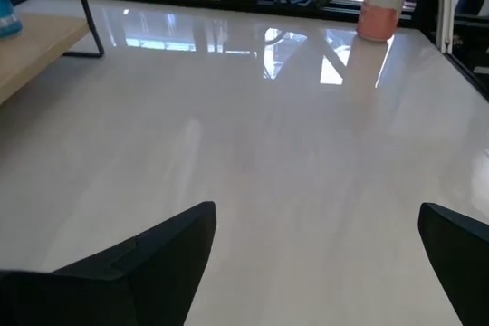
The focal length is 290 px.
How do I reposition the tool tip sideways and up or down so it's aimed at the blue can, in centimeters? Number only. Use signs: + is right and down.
(-27.9, -8.6)
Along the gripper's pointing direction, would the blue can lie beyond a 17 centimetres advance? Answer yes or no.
yes
